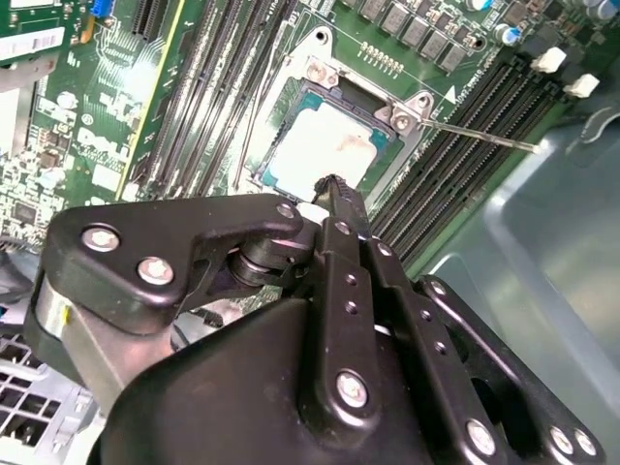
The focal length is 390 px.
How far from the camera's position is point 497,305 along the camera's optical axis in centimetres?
17.8

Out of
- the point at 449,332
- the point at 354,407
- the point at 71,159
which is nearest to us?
the point at 354,407

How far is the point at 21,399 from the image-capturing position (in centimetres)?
23.3

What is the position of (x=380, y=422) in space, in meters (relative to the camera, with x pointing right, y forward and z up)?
(0.013, 0.070, -0.035)

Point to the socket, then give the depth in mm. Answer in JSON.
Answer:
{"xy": [325, 68], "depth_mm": 172}

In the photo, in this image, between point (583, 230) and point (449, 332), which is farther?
point (583, 230)

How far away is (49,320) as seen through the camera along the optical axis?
76mm

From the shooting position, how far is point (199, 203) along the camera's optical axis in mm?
99

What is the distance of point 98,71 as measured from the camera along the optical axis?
0.585ft

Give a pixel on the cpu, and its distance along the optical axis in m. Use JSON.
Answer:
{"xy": [325, 145], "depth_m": 0.189}

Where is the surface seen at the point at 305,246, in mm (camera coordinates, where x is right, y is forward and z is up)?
(-1, 116, -5)

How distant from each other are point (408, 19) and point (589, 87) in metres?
0.083

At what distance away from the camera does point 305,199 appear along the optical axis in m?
0.207

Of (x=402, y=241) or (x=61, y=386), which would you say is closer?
(x=402, y=241)

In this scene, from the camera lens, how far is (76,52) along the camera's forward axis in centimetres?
17.4

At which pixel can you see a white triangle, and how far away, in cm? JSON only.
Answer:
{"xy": [452, 94], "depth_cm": 18.3}

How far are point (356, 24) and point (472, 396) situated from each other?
0.505 feet

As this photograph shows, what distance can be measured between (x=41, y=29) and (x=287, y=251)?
11.6 cm

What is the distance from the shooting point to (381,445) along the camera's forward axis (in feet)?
0.215

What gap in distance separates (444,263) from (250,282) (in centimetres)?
14.9
